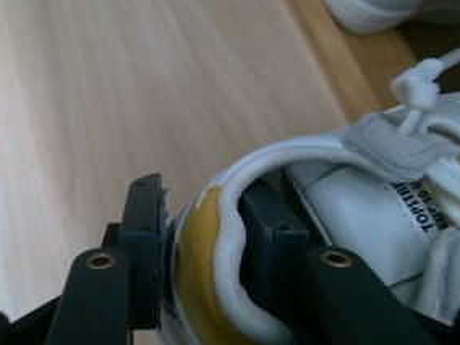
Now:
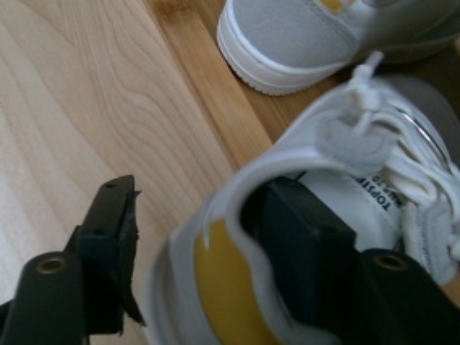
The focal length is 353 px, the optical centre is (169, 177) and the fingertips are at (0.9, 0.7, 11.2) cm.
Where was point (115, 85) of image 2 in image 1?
[249, 14]
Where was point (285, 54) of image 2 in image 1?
out of view
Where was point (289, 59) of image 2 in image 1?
out of view
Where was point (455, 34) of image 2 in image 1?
out of view
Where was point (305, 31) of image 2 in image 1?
out of view
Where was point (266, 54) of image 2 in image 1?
out of view
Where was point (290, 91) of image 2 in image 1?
[369, 29]
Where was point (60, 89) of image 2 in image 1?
[214, 13]
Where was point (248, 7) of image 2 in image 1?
out of view
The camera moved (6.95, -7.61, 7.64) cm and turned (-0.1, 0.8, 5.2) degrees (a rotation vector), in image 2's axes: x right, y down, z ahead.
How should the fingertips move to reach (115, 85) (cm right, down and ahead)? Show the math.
In image 1: (249, 14)
Lens distortion: small
Without the rotation = (249, 14) rotated by (0.1, -0.8, -5.2) degrees = (229, 7)
Parallax in x = 229 − 115 = 114 px
Pixels from centre = 229 − 169 = 60 px
Depth = (focal length × move right − pixels from centre × move ahead) ÷ parallax = (353 × 6.95 − 60 × 7.64) ÷ 114 = (2453.35 − 458.4) ÷ 114 = 1994.95 ÷ 114 = 17.5 cm
Right of the camera = (x − centre x) × depth ÷ focal length = (115 − 169) × 17.5 ÷ 353 = -2.7 cm
Down from the camera = (y − centre y) × depth ÷ focal length = (85 − 177) × 17.5 ÷ 353 = -4.6 cm
From the fingertips = (right, down, depth) − fingertips = (-2.7, -4.6, 17.5) − (0.9, 0.7, 11.2) = (-3.6, -5.3, 6.3) cm
Between the fingers? no
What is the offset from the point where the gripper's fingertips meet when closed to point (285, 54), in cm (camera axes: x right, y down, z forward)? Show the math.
In image 1: out of view, so can't triangulate
Depth ≈ 16.0 cm
Right of the camera = (x − centre x) × depth ÷ focal length = (285 − 169) × 16.0 ÷ 353 = 5.3 cm
Down from the camera = (y − centre y) × depth ÷ focal length = (54 − 177) × 16.0 ÷ 353 = -5.6 cm
From the fingertips = (right, down, depth) − fingertips = (5.3, -5.6, 16.0) − (0.9, 0.7, 11.2) = (4.4, -6.3, 4.8) cm
Between the fingers? no
